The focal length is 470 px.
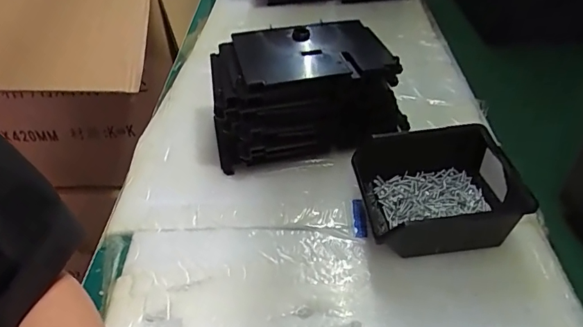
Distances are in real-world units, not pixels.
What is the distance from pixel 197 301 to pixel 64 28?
0.502 metres

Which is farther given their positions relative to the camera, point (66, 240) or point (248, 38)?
point (248, 38)

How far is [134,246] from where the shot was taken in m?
0.464

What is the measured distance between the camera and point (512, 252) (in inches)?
16.28

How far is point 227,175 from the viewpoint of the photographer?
1.741ft

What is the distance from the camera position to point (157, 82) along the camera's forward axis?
81.6 centimetres

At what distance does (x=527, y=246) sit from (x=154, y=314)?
0.334 metres

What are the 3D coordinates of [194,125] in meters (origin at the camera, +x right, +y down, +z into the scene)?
(-0.127, -0.051, 0.614)

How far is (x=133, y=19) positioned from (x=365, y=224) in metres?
0.481

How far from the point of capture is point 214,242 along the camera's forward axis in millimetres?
458

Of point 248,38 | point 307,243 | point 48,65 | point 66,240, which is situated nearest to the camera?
point 66,240

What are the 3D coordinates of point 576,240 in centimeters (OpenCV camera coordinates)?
(28.7, 7.8, 46.9)

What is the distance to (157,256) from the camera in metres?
0.453

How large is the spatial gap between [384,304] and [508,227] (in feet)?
0.398

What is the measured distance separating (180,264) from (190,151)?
16.8 cm

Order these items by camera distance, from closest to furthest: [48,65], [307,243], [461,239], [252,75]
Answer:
[461,239], [307,243], [252,75], [48,65]

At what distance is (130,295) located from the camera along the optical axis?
419 millimetres

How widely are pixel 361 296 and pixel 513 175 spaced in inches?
6.48

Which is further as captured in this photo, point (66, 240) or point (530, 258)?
point (530, 258)

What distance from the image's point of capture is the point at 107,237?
18.70 inches

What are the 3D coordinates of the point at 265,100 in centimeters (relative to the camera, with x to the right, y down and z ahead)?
(-2.7, -6.5, 48.0)

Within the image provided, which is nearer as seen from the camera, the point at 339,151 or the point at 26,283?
the point at 26,283

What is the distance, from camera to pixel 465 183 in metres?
0.467
